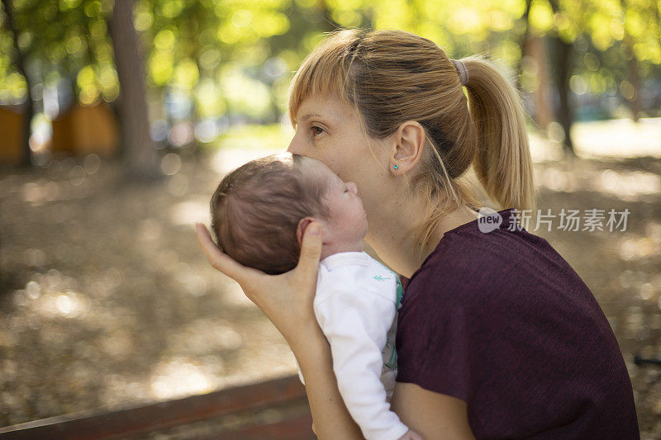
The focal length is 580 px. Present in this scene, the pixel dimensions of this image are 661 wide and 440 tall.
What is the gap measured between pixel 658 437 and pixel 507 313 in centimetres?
214

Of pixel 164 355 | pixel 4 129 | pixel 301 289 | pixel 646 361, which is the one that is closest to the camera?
pixel 301 289

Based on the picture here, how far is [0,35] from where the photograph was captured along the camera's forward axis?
19.0 meters

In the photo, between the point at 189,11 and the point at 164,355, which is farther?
the point at 189,11

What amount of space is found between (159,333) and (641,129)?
22948mm

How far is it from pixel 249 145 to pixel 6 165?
9.94 m

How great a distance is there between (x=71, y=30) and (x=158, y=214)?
36.4ft

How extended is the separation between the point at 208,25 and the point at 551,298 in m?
21.6

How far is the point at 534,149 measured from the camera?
1733cm

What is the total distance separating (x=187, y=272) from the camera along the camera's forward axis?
25.0 ft

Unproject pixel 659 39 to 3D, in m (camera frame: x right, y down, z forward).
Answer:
(4.20, -2.31, 7.35)

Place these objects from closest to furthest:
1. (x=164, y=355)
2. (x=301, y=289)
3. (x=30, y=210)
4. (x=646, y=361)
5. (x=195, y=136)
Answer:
1. (x=301, y=289)
2. (x=646, y=361)
3. (x=164, y=355)
4. (x=30, y=210)
5. (x=195, y=136)

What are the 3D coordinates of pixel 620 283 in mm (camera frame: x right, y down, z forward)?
(3209, 705, 6383)

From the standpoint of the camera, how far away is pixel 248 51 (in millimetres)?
32719

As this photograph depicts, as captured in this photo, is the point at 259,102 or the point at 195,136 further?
the point at 259,102

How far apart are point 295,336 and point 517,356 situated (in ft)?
2.07

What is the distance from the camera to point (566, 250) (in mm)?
7934

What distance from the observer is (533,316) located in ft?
4.92

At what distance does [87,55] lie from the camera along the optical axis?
20.2 m

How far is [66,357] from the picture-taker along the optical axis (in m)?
5.18

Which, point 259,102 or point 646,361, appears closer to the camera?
point 646,361

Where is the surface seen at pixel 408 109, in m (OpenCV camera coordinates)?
(0.26, -0.37, 1.93)

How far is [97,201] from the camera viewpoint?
11797mm
